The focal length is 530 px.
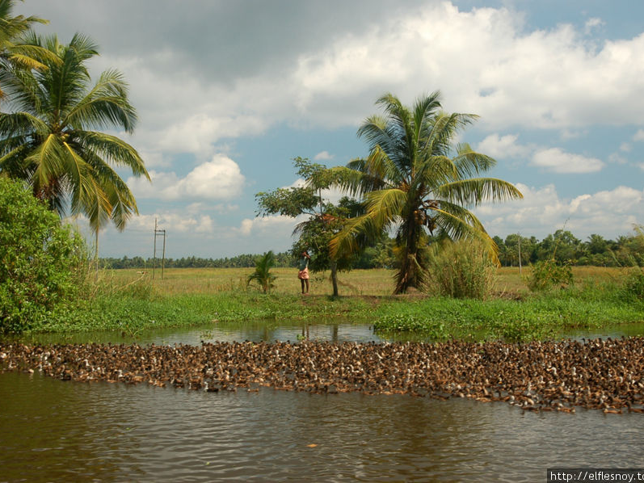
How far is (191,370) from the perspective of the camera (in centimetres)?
896

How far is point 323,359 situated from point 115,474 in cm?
505

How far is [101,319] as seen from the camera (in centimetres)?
1543

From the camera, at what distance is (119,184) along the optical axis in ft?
69.2

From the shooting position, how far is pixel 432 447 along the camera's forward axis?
556cm

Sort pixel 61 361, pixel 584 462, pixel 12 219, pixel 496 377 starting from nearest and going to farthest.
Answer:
pixel 584 462
pixel 496 377
pixel 61 361
pixel 12 219

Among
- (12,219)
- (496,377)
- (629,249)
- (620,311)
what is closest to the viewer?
(496,377)

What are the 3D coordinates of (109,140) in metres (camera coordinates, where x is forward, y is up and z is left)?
(19.91, 3.76, 7.86)

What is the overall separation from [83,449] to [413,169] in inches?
732

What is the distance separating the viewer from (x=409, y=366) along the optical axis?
29.5 ft

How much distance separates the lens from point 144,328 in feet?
50.0

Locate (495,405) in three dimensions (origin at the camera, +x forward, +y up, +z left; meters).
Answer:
(7.01, -2.19, -2.32)

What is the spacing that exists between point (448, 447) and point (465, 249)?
1375cm

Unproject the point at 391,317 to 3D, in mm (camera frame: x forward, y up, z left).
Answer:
(15046, -2173, -1983)

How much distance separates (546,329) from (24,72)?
1899 cm

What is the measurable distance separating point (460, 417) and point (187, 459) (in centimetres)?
328

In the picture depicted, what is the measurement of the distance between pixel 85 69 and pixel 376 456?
1945 centimetres

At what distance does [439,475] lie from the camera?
4835mm

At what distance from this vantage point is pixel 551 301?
17732mm

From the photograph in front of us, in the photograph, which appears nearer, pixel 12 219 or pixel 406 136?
pixel 12 219

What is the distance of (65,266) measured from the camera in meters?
15.0

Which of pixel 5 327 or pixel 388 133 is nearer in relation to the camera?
pixel 5 327

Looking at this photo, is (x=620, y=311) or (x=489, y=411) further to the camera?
(x=620, y=311)
